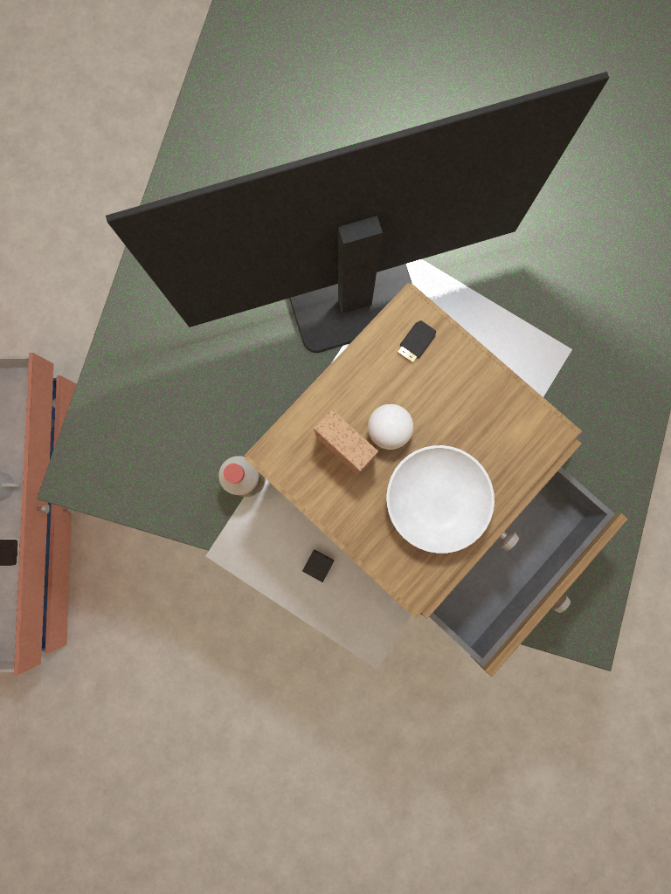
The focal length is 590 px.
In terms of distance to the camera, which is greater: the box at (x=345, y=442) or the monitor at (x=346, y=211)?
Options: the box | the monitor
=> the monitor
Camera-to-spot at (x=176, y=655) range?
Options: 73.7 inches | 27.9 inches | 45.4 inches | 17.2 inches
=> 73.7 inches
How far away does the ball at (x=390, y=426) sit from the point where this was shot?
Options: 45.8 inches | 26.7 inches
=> 26.7 inches
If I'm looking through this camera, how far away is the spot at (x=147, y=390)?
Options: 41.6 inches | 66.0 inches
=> 41.6 inches
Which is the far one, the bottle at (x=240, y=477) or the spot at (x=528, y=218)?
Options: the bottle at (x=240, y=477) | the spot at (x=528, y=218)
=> the spot at (x=528, y=218)
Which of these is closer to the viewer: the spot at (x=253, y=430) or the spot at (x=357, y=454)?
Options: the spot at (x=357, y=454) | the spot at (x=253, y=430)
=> the spot at (x=357, y=454)
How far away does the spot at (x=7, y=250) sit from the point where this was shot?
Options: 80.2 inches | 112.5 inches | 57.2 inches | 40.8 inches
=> 80.2 inches
